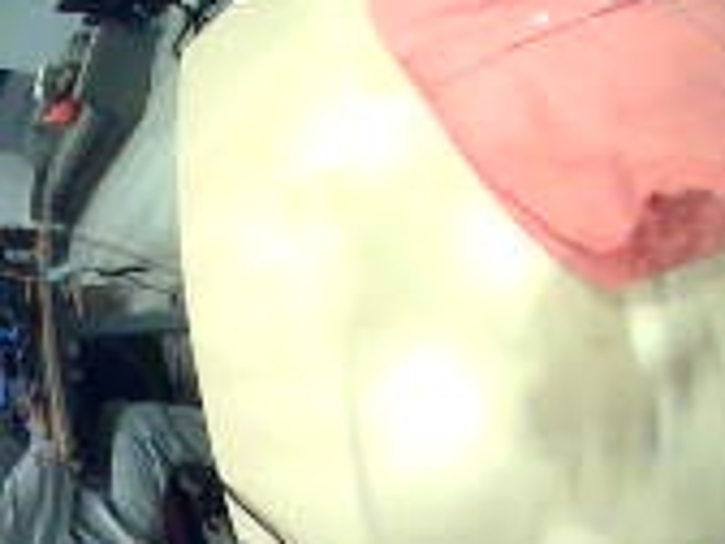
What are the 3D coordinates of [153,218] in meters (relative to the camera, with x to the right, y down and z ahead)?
(-1.354, -0.413, 1.919)

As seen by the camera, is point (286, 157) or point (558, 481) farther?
point (286, 157)

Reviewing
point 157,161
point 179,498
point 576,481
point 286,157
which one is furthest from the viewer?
point 157,161

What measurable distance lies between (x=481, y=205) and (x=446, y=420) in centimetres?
15.2

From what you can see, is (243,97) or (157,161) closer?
(243,97)

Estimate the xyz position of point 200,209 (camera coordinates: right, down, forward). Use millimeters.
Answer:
(-194, -83, 373)

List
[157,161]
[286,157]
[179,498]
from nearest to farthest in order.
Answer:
[286,157], [179,498], [157,161]

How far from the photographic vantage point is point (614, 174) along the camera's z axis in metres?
0.178

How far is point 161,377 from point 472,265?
6.267ft

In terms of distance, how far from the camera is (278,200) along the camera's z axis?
0.308 metres

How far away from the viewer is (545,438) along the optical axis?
174 mm

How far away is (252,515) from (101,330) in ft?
3.021

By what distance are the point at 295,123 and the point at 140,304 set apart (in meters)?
2.104

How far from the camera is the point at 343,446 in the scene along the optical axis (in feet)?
0.798

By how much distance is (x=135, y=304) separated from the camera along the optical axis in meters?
1.886

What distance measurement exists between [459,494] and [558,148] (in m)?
0.252

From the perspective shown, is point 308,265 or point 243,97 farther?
point 243,97

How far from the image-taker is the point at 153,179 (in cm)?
199.7

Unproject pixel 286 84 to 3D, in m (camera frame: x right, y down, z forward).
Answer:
(-0.077, -0.203, 0.326)

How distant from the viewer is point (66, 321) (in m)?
0.760

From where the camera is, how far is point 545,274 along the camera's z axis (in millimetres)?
192

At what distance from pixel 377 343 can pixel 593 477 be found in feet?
0.594

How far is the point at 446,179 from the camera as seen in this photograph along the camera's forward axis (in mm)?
232
